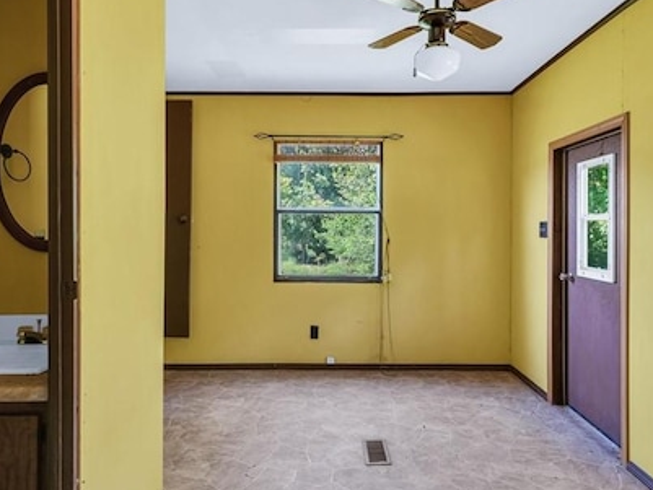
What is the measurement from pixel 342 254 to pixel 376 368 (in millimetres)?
1111

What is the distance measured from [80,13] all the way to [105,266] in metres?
0.84

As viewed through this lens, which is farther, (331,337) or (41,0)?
(331,337)

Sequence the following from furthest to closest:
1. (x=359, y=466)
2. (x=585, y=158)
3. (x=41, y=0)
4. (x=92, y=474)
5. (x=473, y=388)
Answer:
(x=473, y=388) > (x=585, y=158) > (x=359, y=466) > (x=41, y=0) > (x=92, y=474)

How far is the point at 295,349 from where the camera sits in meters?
4.62

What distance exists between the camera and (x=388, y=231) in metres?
4.57

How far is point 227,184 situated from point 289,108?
925mm

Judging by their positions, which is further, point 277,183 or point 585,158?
point 277,183

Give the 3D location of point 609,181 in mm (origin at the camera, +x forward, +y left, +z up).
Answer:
(3098, -1844, 415)

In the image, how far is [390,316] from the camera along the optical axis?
15.1 feet

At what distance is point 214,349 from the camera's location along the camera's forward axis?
15.2 feet

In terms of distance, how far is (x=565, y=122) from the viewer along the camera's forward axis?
3433 mm

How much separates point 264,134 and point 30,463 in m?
3.41

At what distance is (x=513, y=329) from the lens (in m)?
4.53

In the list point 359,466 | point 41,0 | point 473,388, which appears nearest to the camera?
point 41,0

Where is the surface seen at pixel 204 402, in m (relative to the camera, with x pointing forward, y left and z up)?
(3.80, 0.93, -1.20)

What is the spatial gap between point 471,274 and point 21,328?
365 cm

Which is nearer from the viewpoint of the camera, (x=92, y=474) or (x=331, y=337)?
(x=92, y=474)

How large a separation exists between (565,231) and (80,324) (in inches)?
132

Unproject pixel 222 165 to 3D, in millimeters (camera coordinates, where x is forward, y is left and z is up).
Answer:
(4554, 975, 755)

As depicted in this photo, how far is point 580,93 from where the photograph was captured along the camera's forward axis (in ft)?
10.5

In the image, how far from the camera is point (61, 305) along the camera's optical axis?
154cm

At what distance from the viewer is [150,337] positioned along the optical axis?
7.32 feet
